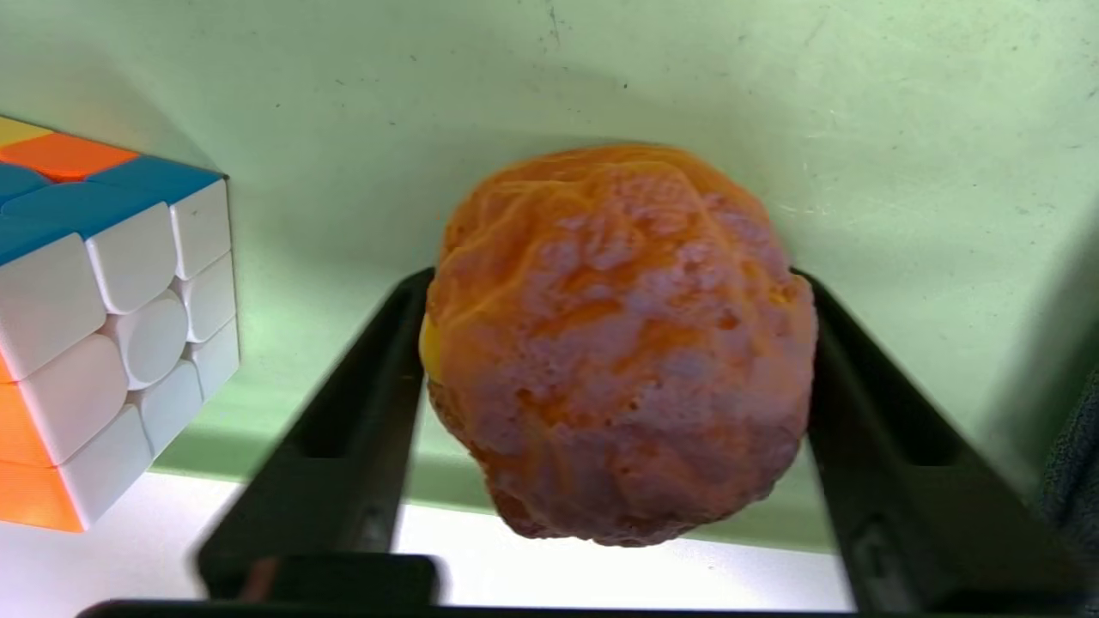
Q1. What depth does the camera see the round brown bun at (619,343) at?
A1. 7.2 centimeters

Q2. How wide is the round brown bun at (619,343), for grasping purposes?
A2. 5.8 centimeters

